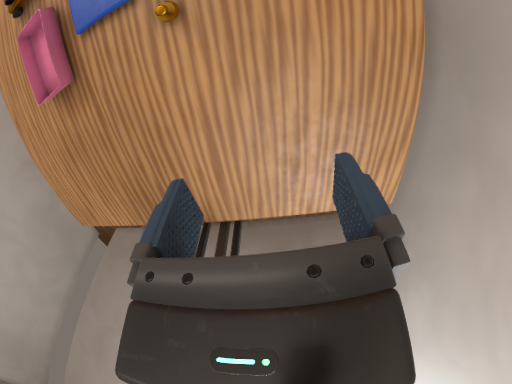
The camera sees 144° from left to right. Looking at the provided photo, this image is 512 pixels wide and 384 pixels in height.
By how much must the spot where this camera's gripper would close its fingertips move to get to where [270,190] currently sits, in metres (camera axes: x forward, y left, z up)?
(0.380, -0.033, 0.001)

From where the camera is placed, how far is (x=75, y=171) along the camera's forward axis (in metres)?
0.483

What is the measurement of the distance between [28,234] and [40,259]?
28.5 centimetres

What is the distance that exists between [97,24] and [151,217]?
0.460 metres

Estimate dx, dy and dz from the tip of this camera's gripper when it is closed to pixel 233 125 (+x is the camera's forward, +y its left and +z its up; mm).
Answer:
(265, 49, 132)

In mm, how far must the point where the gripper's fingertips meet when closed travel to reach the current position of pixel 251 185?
372

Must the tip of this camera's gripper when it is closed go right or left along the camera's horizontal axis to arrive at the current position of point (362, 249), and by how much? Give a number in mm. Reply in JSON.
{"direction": "right", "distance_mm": 32}

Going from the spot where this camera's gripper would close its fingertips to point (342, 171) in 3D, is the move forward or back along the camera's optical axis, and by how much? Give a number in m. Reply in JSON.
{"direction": "back", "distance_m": 0.029}

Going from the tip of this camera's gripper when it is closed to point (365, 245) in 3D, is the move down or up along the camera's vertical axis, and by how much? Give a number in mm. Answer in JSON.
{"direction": "down", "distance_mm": 20}

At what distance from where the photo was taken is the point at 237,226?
0.784 metres

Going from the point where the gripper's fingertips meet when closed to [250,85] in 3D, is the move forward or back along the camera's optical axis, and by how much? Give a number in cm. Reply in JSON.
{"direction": "forward", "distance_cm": 20.9}

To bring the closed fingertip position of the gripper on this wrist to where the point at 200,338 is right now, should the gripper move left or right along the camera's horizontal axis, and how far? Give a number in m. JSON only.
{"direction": "left", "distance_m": 0.020}

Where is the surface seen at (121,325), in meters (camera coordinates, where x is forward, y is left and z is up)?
(1.121, 1.064, -1.056)

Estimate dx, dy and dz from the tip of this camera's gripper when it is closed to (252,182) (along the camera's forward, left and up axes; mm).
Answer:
(365, 12, 21)

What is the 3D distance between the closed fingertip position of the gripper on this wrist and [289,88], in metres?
0.288

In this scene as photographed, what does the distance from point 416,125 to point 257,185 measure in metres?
0.643

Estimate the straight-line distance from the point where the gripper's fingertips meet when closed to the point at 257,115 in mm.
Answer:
290

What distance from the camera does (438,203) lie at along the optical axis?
49.6 centimetres

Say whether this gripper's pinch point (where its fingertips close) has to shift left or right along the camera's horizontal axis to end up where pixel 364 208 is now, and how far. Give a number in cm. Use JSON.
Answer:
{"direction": "right", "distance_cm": 4.3}

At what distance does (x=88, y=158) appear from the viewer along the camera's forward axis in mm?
450
